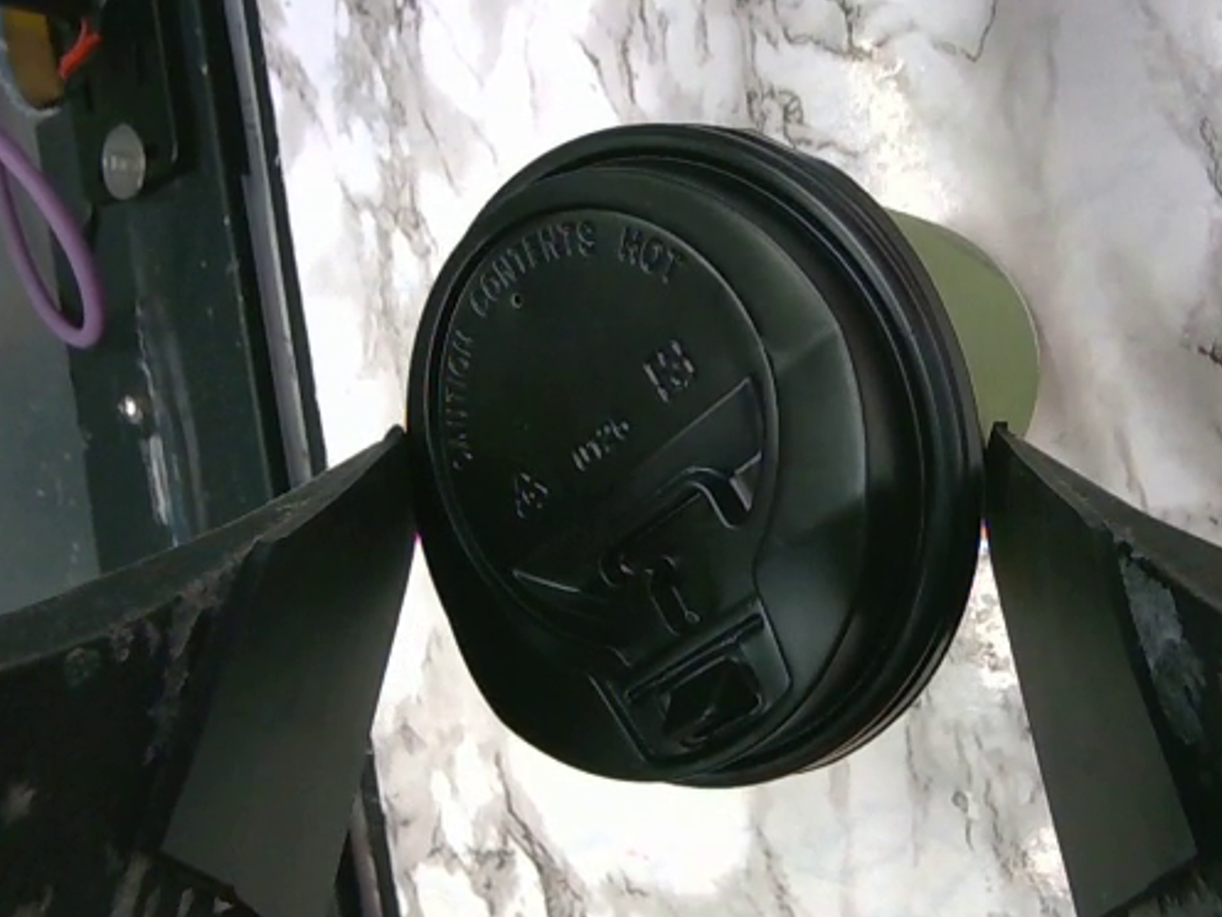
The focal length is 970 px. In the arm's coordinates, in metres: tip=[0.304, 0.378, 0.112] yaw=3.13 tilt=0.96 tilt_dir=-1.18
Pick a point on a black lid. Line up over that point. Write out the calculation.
Black lid: at (698, 435)
Going straight down, the gripper lands at: (701, 463)
Error right in the picture ≈ 0.016 m
Error up in the picture ≈ 0.008 m
Picture right, in the arm's axes = (cos(yaw), sin(yaw)) = (cos(3.13), sin(3.13)) = (-1.000, 0.012)
Picture up, in the arm's axes = (-sin(yaw), cos(yaw)) = (-0.012, -1.000)
Move = error right * picture right + error up * picture up = 0.016 * (-1.000, 0.012) + 0.008 * (-0.012, -1.000) = (-0.016, -0.008) m
Goal = tip + move = (0.304, 0.378) + (-0.016, -0.008) = (0.288, 0.370) m
Distance to move = sqrt((-0.016)^2 + (-0.008)^2) = 0.018 m
Already lined up (within 0.02 m)? 0.018 < 0.02, so yes
